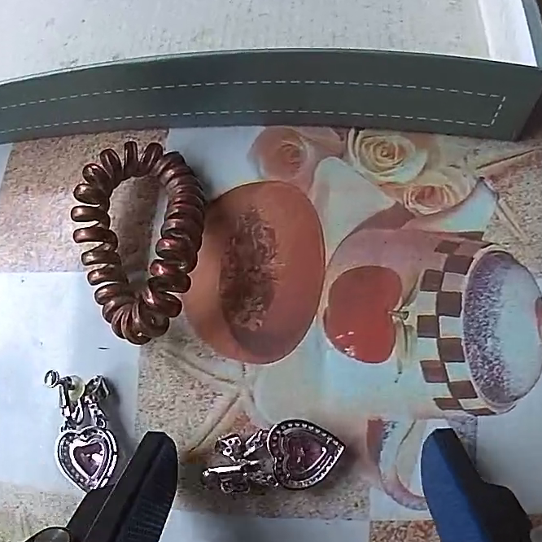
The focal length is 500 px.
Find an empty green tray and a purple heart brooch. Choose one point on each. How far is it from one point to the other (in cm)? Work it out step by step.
Empty green tray: pixel (181, 103), depth ≈ 13.7 cm
Purple heart brooch: pixel (286, 457), depth ≈ 12.1 cm
Gap across the image ≈ 10.4 cm
Depth gap = 13.7 − 12.1 = 1.6 cm
Distance = √(gap across the image² + depth gap²) = √(10.4² + 1.6²) = 10.5 cm
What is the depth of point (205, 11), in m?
0.16
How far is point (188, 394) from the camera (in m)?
0.13
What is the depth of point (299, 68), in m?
0.12
